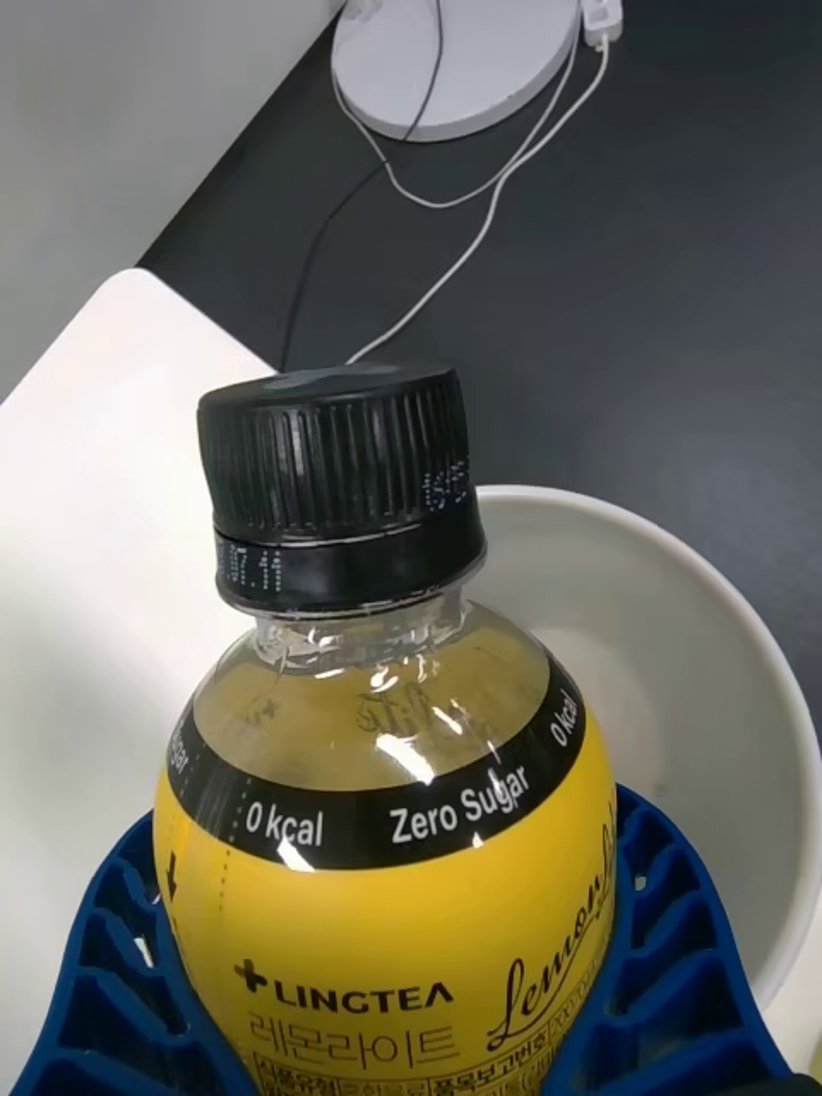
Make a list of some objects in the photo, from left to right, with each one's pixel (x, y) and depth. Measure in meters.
white round base: [497, 55], 1.423 m
white bowl: [768, 682], 0.222 m

